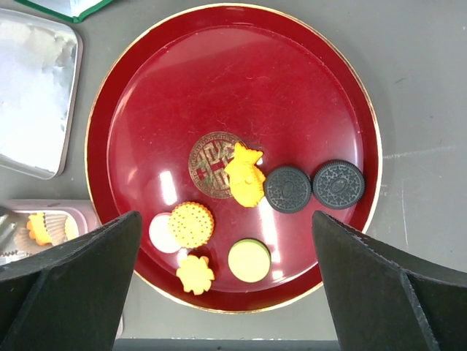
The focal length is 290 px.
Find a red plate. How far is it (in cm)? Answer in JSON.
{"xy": [220, 74], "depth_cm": 29.0}
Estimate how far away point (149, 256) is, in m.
0.33
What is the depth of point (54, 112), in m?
0.35
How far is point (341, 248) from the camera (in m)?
0.11
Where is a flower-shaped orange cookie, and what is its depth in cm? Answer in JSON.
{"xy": [195, 274], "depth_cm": 30.7}
